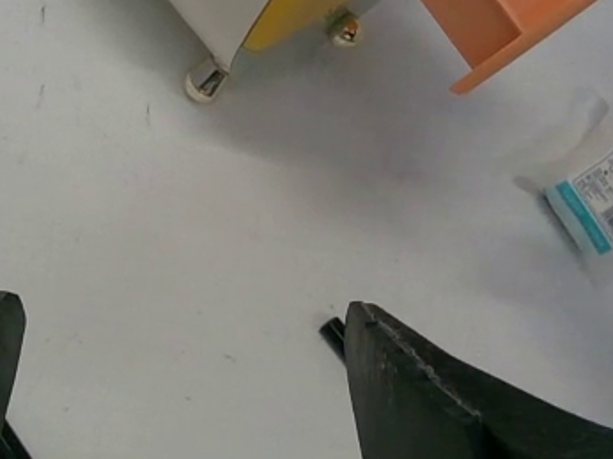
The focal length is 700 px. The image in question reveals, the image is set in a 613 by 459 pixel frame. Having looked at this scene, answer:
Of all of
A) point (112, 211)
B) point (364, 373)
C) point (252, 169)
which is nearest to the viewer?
point (364, 373)

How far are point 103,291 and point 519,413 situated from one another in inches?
11.74

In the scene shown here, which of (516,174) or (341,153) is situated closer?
(341,153)

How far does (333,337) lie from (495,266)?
0.513ft

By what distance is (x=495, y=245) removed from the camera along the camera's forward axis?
0.52 meters

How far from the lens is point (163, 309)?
37.1 cm

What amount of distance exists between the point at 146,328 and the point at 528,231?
0.31m

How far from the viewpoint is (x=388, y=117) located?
51.1 centimetres

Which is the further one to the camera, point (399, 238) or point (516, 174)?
point (516, 174)

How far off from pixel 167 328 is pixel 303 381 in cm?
8.6

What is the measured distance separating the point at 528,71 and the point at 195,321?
0.39 m

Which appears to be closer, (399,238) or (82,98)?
(82,98)

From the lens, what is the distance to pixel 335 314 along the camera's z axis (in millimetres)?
428

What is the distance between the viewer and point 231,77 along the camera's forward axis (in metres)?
0.45

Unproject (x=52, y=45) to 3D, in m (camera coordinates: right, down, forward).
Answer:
(-0.149, -0.108, 0.392)

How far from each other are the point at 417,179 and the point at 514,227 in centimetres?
8.8

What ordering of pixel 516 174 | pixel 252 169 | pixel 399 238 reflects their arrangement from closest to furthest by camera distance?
pixel 252 169, pixel 399 238, pixel 516 174

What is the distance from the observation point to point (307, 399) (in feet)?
1.30

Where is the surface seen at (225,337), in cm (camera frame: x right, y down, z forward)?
(-4.5, 6.0, 38.5)

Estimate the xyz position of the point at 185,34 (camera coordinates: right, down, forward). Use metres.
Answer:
(-0.079, -0.126, 0.444)

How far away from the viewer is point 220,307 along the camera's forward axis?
38.9 centimetres

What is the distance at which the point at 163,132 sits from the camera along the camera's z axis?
1.345 feet

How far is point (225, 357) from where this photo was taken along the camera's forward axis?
0.38 m
